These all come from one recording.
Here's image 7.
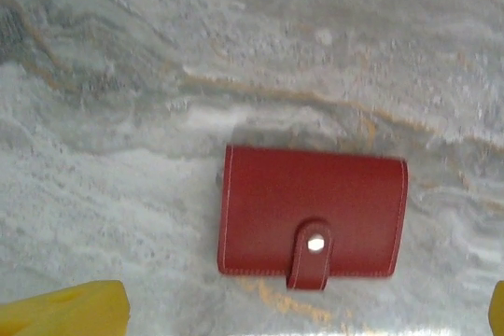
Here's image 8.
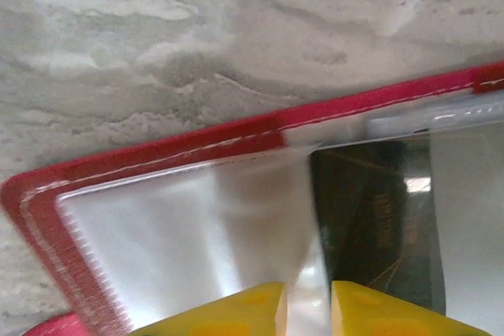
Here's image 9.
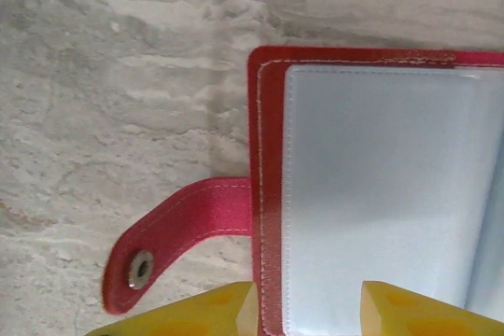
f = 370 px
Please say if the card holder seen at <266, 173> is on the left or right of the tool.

left

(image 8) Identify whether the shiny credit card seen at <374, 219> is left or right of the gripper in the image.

right

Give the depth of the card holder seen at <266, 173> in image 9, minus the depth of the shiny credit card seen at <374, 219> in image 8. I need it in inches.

1.1

